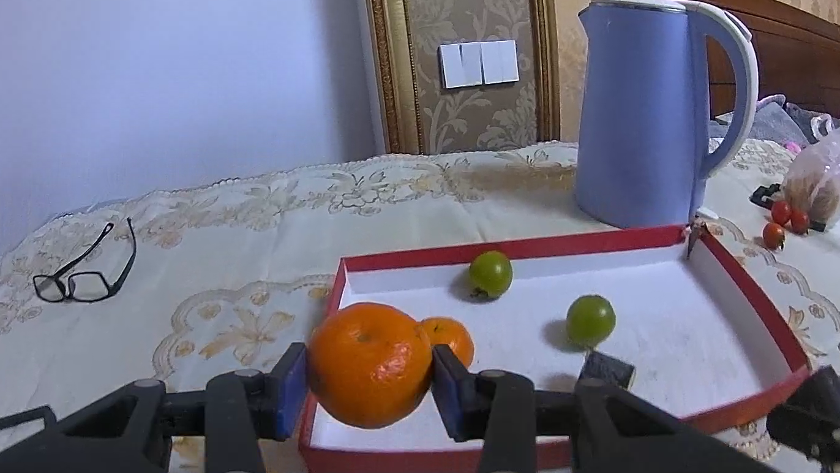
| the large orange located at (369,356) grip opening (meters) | 0.035 |
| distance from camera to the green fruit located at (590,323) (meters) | 0.270 |
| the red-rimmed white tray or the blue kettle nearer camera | red-rimmed white tray |
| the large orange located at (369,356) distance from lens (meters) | 0.125 |
